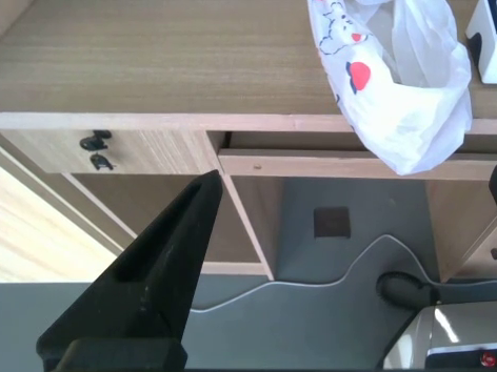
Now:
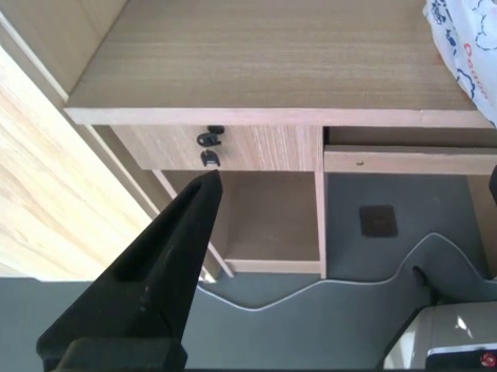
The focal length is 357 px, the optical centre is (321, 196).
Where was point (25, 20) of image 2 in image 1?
out of view
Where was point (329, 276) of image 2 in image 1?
[277, 278]
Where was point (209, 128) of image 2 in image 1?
[94, 133]
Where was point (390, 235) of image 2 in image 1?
[342, 237]
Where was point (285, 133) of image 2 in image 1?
[172, 138]
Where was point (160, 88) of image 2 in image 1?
[40, 93]
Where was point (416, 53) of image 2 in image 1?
[303, 56]
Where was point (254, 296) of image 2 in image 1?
[199, 297]
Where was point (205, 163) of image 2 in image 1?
[97, 166]
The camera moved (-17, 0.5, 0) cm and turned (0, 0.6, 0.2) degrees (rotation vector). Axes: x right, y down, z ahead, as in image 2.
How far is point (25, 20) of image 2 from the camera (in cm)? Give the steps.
Match in image 1: out of view, so can't triangulate
Estimated depth ≈ 40.4 cm
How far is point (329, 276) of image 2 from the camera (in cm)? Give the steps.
Match in image 1: (277, 278)
Lens distortion: small
With the camera's turn undone = (277, 278) rotated by (0, -0.6, -0.2) degrees = (273, 278)
Parallax in x = 273 − 329 = -56 px
Pixels from centre = 273 − 321 = -48 px
Depth = (focal length × move right − pixels from centre × move ahead) / parallax = (357 × (-17) − (-48) × 0) / (-56) = (-6069 − 0) / (-56) = -6069 / (-56) = 108.4 cm
